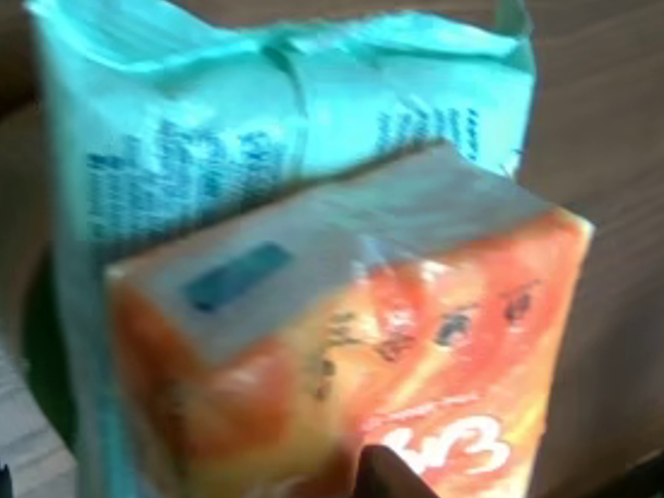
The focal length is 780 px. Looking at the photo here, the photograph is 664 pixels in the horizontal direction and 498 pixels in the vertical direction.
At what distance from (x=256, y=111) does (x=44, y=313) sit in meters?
0.063

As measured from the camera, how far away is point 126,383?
9.0 centimetres

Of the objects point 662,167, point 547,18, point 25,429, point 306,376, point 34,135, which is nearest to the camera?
point 306,376

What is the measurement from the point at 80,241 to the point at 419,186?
0.140 feet

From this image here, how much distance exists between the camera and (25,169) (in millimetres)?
153

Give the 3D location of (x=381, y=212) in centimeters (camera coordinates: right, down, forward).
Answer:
(0.5, -0.4, 9.5)

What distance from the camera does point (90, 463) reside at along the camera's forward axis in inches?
4.44

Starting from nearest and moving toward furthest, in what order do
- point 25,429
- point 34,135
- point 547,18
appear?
point 34,135 → point 25,429 → point 547,18

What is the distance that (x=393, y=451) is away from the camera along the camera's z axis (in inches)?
3.47

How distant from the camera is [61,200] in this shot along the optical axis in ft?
0.307

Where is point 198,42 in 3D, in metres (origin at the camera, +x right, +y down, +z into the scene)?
(-0.016, -0.025, 0.094)

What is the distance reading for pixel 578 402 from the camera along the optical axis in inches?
16.90

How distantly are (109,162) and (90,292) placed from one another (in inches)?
0.71

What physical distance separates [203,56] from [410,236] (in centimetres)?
3.2

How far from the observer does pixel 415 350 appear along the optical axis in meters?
0.092

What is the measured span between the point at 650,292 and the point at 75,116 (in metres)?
0.388

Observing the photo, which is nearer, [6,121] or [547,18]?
[6,121]

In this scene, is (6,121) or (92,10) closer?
(92,10)

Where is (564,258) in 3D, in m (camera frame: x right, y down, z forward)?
(0.026, 0.001, 0.098)

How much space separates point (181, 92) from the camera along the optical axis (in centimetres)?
9.0

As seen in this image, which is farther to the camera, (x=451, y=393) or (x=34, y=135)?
(x=34, y=135)

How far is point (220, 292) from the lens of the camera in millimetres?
84

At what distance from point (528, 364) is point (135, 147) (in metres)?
0.055
